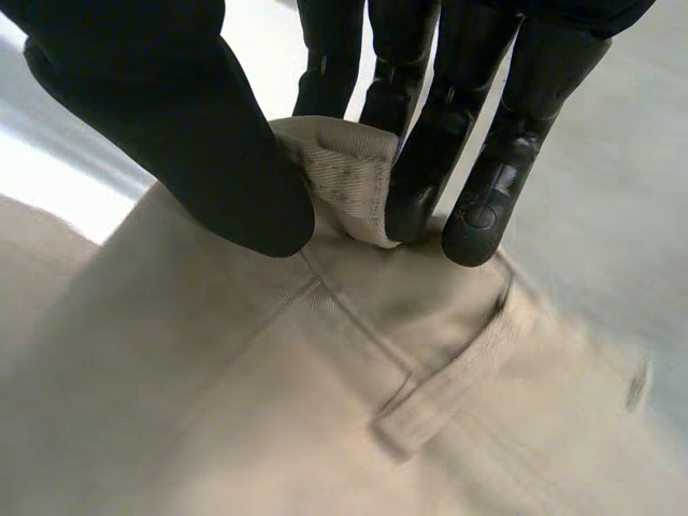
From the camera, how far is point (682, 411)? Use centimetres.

about 45.4 centimetres

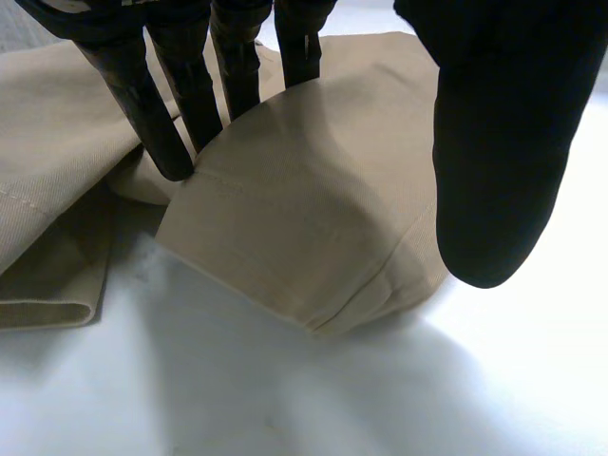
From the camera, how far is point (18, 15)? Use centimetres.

about 60.2 centimetres

